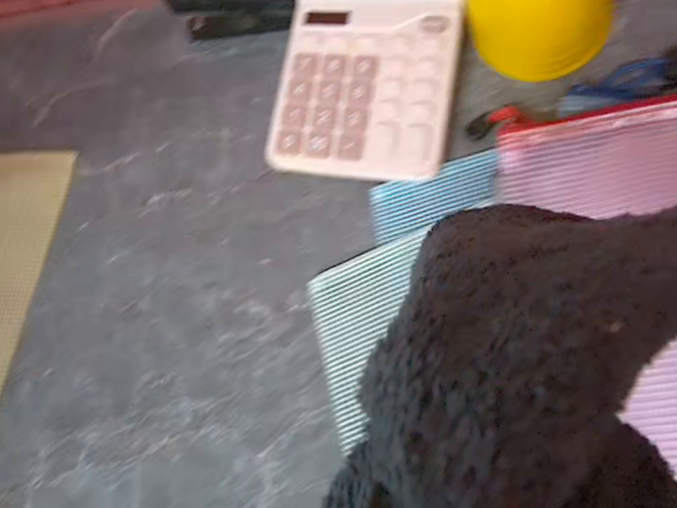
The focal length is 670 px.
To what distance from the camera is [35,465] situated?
1.506 ft

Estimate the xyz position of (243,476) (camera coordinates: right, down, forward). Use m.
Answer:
(-0.048, 0.111, 0.405)

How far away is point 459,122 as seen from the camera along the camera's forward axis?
16.54 inches

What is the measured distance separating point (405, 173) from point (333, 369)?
115 mm

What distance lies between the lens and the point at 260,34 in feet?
1.668

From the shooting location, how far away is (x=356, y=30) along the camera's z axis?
17.39 inches

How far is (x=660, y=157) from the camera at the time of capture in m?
0.364

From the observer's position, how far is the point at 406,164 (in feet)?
1.351

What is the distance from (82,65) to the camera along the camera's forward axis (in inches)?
22.36

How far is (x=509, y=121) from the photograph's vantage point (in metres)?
0.407

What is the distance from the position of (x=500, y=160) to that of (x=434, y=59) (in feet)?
0.247

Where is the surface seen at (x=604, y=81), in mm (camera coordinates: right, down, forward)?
(167, -101, 391)

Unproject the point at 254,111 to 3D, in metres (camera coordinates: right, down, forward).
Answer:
(-0.058, -0.098, 0.488)

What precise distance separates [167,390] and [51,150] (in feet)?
0.714

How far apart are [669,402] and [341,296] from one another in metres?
0.190

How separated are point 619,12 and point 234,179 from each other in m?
0.280

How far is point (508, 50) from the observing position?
15.29 inches

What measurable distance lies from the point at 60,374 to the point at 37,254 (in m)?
0.089
